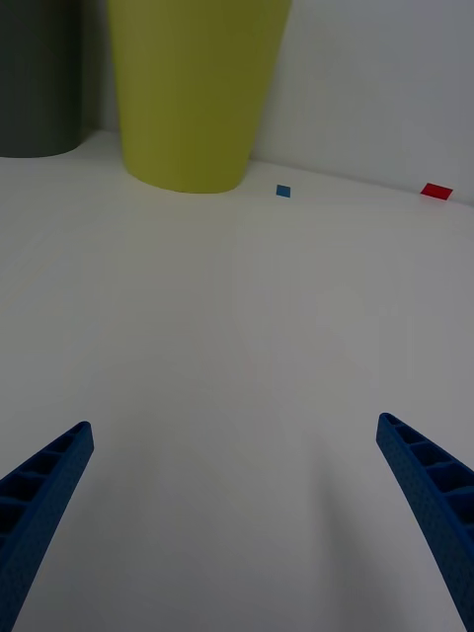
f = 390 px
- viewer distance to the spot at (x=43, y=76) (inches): 16.4
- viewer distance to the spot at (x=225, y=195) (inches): 18.7
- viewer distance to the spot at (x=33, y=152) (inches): 18.1
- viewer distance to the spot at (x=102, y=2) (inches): 18.9
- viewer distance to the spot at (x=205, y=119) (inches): 16.0
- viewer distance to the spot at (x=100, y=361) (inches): 9.5
